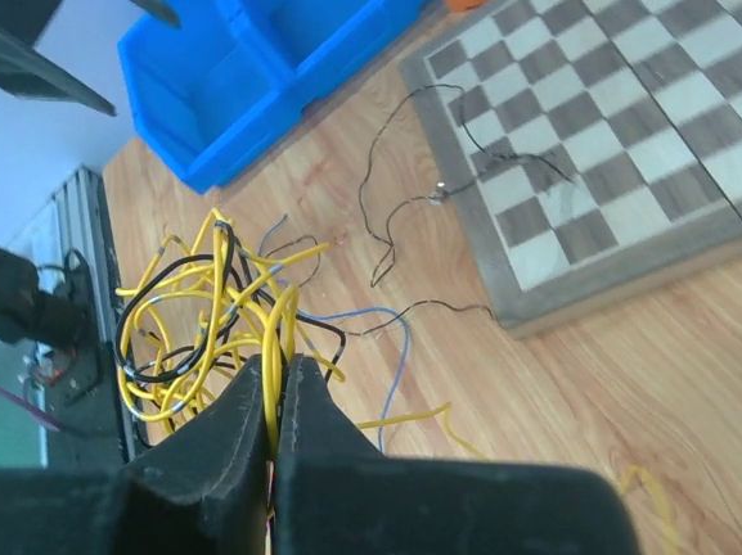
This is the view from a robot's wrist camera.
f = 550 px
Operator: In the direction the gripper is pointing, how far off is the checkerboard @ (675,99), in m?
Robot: 0.243
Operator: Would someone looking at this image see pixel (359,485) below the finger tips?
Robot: yes
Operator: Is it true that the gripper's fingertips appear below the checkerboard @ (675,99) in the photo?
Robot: yes
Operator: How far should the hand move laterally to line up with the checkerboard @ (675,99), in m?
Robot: right 0.247
